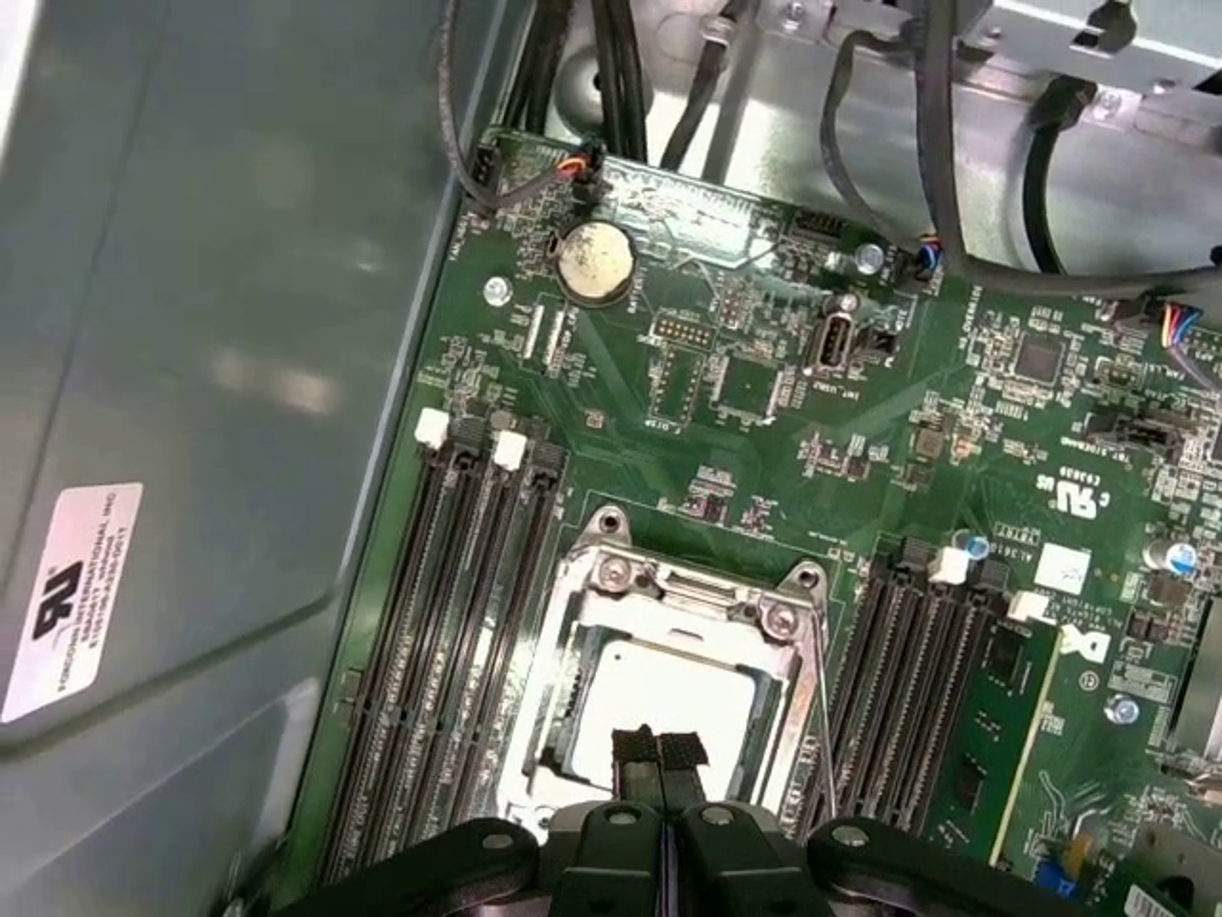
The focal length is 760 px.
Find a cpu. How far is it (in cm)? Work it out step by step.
Position in the image: (667, 694)
Endpoints: (585, 704), (741, 749)
Apparent span = √((741 - 585)² + (749 - 704)²) = 162 px
True span ≈ 4.3 cm
Depth = focal length × true span / apparent span = 760 × 4.3 / 162 = 20.2 cm
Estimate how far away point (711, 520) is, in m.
0.204
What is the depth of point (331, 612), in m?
0.198
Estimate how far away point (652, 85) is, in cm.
21.8
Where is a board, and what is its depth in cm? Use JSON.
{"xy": [764, 402], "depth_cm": 20.4}
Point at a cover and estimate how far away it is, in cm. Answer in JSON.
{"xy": [673, 575], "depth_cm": 19.9}
